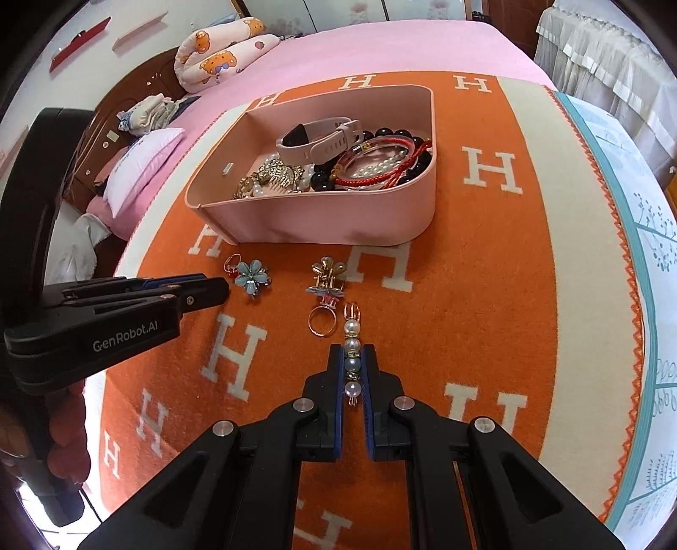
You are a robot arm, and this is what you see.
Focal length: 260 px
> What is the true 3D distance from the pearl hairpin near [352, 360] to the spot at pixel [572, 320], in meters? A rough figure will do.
0.12 m
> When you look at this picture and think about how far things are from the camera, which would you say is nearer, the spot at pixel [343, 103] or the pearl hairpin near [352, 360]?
the pearl hairpin near [352, 360]
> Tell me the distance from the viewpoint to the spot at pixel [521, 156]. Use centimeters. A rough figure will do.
15 cm
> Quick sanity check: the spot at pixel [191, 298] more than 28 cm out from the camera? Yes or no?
no
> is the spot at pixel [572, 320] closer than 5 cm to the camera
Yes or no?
no
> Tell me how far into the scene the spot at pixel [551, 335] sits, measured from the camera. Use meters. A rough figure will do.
0.10 m
